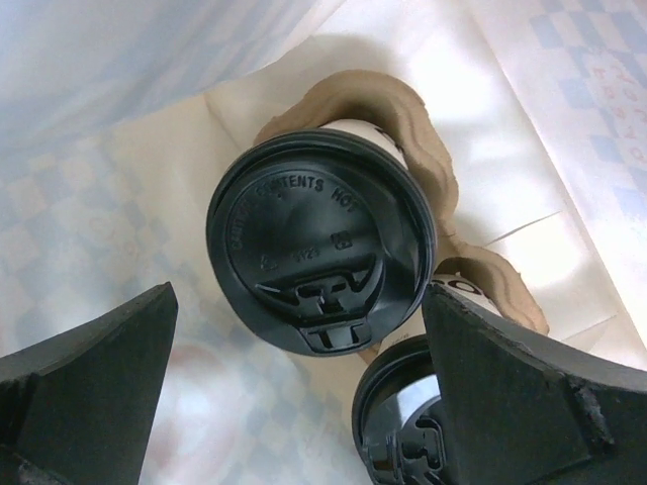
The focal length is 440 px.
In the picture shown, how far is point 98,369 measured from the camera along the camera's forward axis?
9.0 cm

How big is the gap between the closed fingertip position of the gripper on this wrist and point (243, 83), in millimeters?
174

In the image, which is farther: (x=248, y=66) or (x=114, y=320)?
(x=248, y=66)

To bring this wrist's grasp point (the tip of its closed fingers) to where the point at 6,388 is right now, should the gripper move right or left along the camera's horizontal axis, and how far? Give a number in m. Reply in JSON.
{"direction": "left", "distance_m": 0.039}

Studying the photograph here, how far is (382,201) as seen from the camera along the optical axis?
15.8 centimetres

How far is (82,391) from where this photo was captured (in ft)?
0.274

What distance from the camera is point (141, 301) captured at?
4.74 inches

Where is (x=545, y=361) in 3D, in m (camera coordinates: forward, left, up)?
(0.083, -0.041, -0.022)

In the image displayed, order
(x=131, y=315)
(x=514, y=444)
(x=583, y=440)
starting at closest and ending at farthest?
(x=583, y=440) → (x=514, y=444) → (x=131, y=315)

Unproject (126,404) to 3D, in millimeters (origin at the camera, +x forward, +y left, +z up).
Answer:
(105, 49, -40)

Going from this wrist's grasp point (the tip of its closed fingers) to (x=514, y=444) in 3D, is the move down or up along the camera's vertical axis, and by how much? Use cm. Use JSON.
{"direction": "down", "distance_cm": 2.3}

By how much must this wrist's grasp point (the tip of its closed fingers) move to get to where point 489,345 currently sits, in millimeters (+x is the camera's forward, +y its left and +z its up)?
(-52, -45, -5)

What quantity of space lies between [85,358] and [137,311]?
0.094 feet

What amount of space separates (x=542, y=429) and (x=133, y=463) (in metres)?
0.096

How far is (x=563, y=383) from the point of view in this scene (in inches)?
2.83

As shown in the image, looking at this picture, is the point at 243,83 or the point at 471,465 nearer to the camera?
the point at 471,465

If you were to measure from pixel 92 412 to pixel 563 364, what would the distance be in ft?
0.303

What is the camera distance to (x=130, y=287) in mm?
268

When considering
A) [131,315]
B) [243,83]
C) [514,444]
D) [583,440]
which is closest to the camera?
[583,440]

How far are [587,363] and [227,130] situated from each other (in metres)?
0.236

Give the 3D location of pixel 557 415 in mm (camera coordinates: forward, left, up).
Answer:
(73, -38, -28)

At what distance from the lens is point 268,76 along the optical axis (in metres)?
0.274

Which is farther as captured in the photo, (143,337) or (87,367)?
(143,337)

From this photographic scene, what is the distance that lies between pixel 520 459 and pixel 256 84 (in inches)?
9.78

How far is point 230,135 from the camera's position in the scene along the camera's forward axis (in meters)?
0.272

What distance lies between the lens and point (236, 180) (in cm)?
16.5
